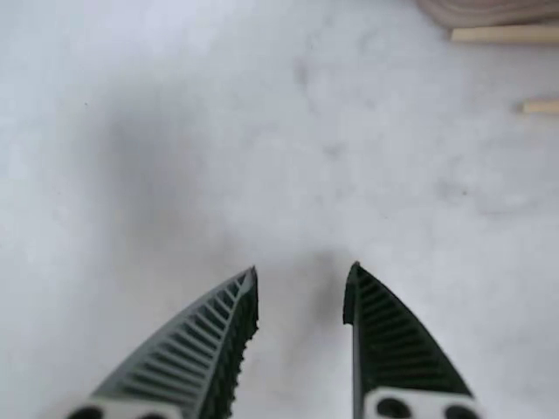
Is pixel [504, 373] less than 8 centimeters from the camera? Nope.
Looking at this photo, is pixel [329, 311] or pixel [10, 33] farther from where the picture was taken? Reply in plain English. It would be pixel [10, 33].
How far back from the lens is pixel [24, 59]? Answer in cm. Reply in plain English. 22.3 centimeters, roughly.
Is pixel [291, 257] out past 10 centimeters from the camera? Yep.
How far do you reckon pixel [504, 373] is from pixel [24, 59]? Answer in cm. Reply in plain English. About 27.8 centimeters.
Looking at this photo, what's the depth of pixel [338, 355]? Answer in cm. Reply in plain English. I'd estimate 15.9 centimeters.
